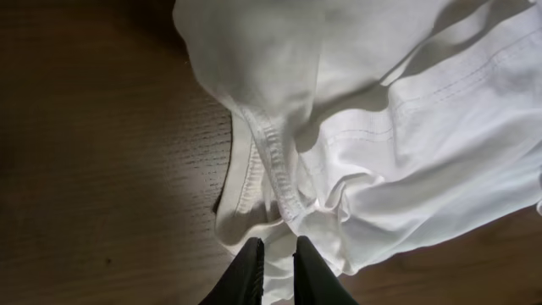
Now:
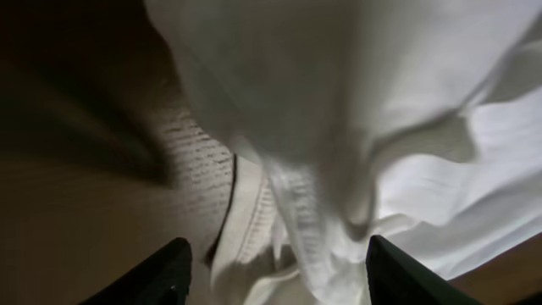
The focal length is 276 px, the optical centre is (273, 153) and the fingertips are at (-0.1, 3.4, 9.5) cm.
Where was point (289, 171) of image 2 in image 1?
[262, 122]
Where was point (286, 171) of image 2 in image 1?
[260, 122]
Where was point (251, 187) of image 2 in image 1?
[244, 146]
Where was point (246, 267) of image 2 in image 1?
[244, 216]
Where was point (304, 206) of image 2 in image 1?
[275, 150]
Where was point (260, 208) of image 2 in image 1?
[251, 165]
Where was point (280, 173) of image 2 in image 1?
[257, 124]
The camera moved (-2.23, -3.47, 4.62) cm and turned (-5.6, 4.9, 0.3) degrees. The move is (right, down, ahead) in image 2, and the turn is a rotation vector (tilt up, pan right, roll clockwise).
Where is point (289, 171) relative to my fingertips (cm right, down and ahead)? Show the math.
Same point in image 1: (262, 122)
Lens distortion: small
Corrected for the turn = (262, 122) rotated by (5.6, -4.9, -0.3) degrees = (238, 94)
Parallax in y = 94 − 171 = -77 px
Pixels from centre = 94 − 153 = -59 px
Depth = (focal length × move down − pixels from centre × move ahead) / parallax = (276 × (-3.47) − (-59) × 4.62) / (-77) = (-957.72 − (-272.58)) / (-77) = -685.14 / (-77) = 8.9 cm
Right of the camera = (x − centre x) × depth / focal length = (289 − 273) × 8.9 / 276 = 0.5 cm
Down from the camera = (y − centre y) × depth / focal length = (171 − 153) × 8.9 / 276 = 0.6 cm
From the fingertips = (right, down, depth) − fingertips = (0.5, 0.6, 8.9) − (-0.1, 3.4, 9.5) = (0.6, -2.8, -0.6) cm
Is that point where the fingertips would close? no
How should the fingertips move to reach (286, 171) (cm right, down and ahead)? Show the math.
Same point in image 1: (260, 122)
Lens distortion: small
Corrected for the turn = (260, 122) rotated by (5.6, -4.9, -0.3) degrees = (236, 94)
Parallax in y = 94 − 171 = -77 px
Pixels from centre = 94 − 153 = -59 px
Depth = (focal length × move down − pixels from centre × move ahead) / parallax = (276 × (-3.47) − (-59) × 4.62) / (-77) = (-957.72 − (-272.58)) / (-77) = -685.14 / (-77) = 8.9 cm
Right of the camera = (x − centre x) × depth / focal length = (286 − 273) × 8.9 / 276 = 0.4 cm
Down from the camera = (y − centre y) × depth / focal length = (171 − 153) × 8.9 / 276 = 0.6 cm
From the fingertips = (right, down, depth) − fingertips = (0.4, 0.6, 8.9) − (-0.1, 3.4, 9.5) = (0.5, -2.8, -0.6) cm
Is that point where the fingertips would close? no
